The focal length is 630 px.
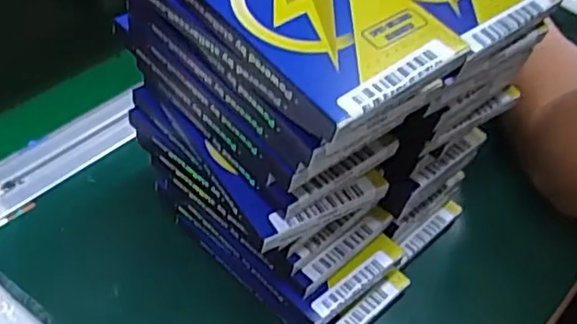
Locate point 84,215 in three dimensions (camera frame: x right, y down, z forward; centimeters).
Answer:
(-13.6, 3.6, 40.6)

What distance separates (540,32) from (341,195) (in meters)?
0.128

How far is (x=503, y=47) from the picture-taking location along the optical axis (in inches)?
12.42

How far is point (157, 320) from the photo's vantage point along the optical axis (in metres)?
0.389

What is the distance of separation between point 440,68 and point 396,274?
16.9 centimetres

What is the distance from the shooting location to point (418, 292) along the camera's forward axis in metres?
0.619

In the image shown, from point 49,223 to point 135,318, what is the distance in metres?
0.085

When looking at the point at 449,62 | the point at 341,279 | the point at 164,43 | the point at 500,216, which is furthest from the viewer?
the point at 500,216

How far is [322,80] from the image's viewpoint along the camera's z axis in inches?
9.72

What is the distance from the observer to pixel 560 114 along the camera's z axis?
42.9cm

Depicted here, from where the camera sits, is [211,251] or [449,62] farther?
[211,251]

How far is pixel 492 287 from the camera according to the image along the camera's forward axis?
56.5cm

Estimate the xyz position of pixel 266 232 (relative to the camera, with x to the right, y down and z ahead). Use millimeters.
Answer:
(-11, 35, 301)

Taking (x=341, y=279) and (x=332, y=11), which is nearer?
(x=332, y=11)

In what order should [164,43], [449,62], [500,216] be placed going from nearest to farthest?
[449,62], [164,43], [500,216]

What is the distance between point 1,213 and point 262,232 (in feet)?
0.652

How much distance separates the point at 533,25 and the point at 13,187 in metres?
0.331

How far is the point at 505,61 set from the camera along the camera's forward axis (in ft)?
1.101

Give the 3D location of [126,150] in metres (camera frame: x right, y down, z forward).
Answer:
(-0.116, -0.007, 0.441)

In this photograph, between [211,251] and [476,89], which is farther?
[211,251]

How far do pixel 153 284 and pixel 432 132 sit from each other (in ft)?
0.642

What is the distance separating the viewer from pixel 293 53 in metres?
0.254

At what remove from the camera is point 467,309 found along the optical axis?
0.588m
